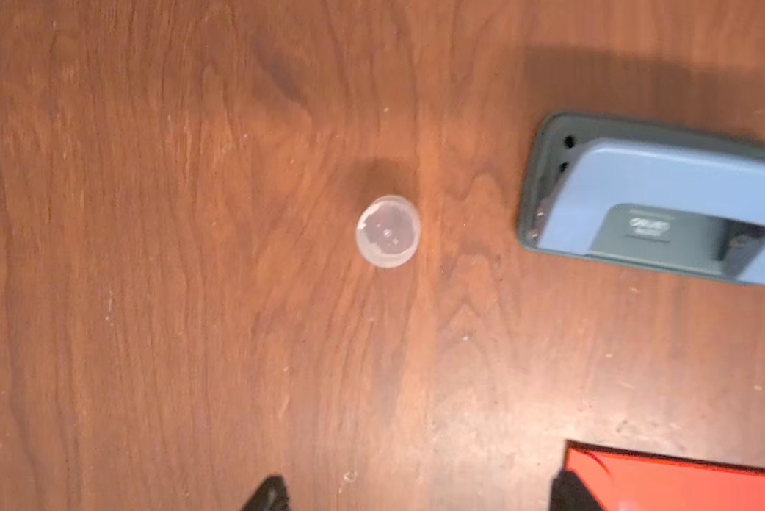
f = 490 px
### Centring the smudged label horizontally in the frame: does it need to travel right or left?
left

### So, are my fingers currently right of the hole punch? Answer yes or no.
no

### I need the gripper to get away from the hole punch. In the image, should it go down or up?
down

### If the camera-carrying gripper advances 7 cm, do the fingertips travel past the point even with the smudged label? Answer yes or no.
no

